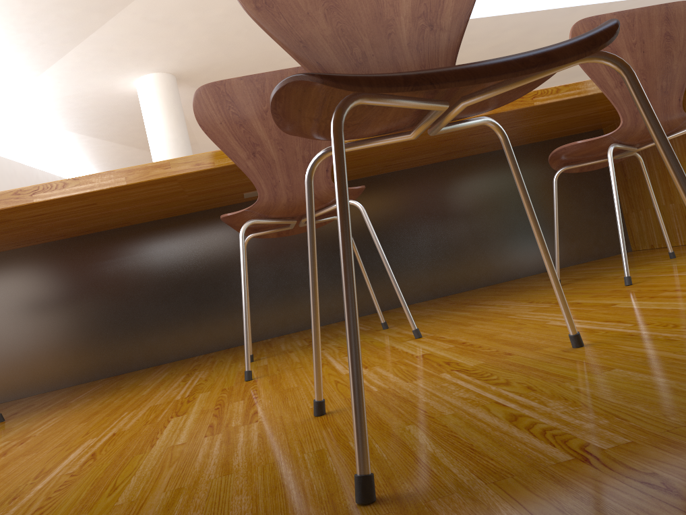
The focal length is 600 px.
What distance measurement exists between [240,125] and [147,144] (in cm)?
775

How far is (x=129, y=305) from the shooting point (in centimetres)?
232

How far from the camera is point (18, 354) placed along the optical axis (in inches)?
88.6

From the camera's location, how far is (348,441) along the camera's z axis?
692 millimetres

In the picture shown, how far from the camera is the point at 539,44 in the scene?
7.76 metres

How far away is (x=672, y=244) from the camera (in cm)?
237

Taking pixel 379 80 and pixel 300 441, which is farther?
pixel 300 441

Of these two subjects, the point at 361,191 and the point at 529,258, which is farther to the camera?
the point at 529,258

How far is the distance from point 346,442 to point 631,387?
321mm

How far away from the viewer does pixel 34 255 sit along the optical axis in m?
2.28

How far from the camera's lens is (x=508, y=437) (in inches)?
22.8

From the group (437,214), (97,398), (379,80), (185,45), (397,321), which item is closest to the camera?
(379,80)

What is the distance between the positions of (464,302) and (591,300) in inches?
26.6

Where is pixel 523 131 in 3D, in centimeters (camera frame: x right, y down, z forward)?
(68, -47, 223)

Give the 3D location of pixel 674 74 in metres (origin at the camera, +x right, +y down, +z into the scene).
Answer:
(0.88, -0.48, 1.58)

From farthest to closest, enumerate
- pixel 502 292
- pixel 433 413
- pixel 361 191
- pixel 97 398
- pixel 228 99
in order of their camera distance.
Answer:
pixel 502 292
pixel 97 398
pixel 361 191
pixel 228 99
pixel 433 413

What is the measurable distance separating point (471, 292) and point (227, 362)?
3.38 feet

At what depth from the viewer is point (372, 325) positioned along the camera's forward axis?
198 cm

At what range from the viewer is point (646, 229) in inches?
98.6

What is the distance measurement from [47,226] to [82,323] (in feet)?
1.58

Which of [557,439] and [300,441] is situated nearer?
[557,439]

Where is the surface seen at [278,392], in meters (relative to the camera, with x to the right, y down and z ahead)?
(-0.12, 0.25, 1.12)

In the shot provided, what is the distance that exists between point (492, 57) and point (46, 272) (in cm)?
706
